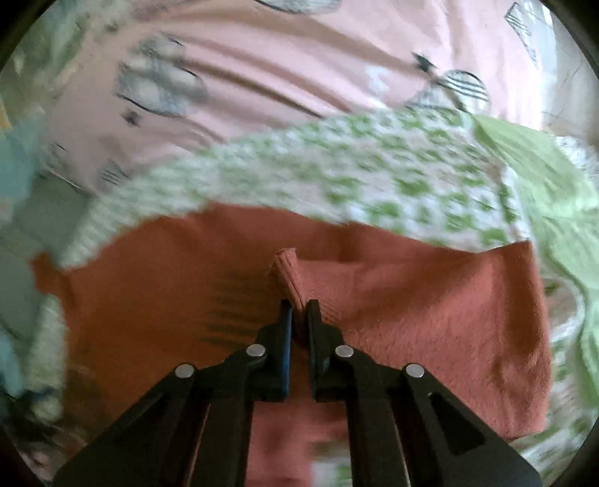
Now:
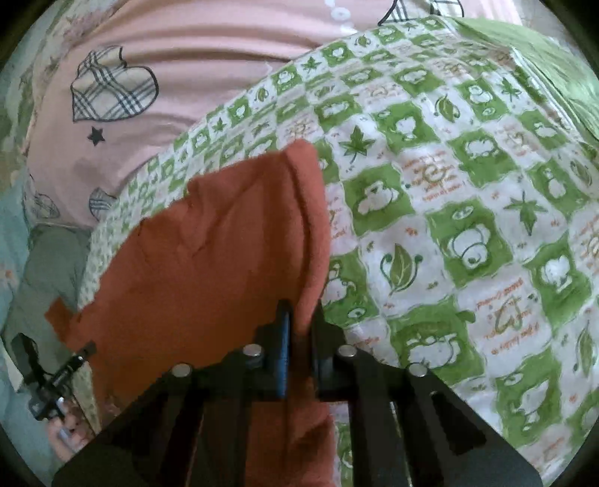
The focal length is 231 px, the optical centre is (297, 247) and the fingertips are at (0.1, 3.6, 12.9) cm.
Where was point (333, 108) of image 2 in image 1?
[338, 189]
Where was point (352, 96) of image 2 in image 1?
[356, 181]
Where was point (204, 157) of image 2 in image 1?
[221, 178]
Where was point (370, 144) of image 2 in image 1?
[355, 229]
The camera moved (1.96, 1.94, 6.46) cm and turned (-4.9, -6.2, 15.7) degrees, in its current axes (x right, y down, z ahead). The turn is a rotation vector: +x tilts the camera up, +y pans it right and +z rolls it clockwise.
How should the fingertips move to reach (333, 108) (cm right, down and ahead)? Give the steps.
In image 1: (338, 189)
Lens distortion: too large to triangulate
Estimated depth ≈ 17.1 cm
Right of the camera ≈ 3.1 cm
Down from the camera ≈ -11.9 cm
Offset = (right, down, depth) - fingertips = (3.1, -11.9, 17.1) - (0.1, 3.6, 12.9) = (3.0, -15.5, 4.2) cm
Between the fingers? no
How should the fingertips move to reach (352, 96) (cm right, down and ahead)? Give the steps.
In image 1: (356, 181)
Lens distortion: too large to triangulate
Estimated depth ≈ 16.7 cm
Right of the camera ≈ 4.8 cm
Down from the camera ≈ -13.2 cm
Offset = (right, down, depth) - fingertips = (4.8, -13.2, 16.7) - (0.1, 3.6, 12.9) = (4.7, -16.8, 3.8) cm
Between the fingers? no
